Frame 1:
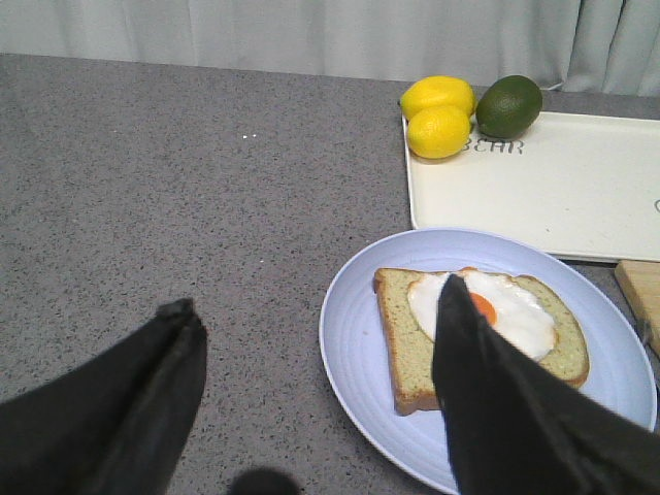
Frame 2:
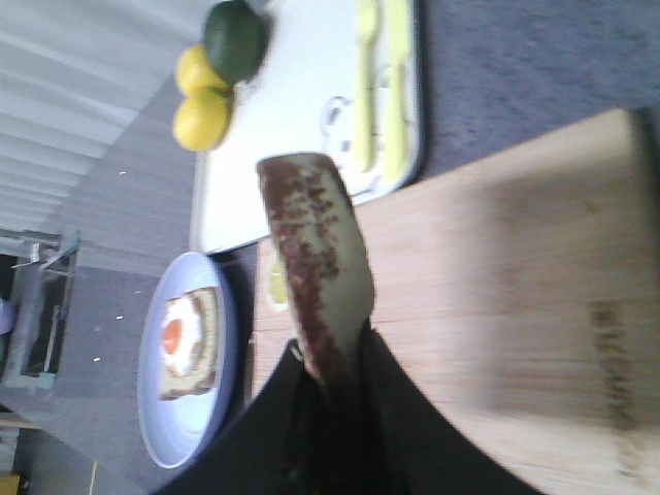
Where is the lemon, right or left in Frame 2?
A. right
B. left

B

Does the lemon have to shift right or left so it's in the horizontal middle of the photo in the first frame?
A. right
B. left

B

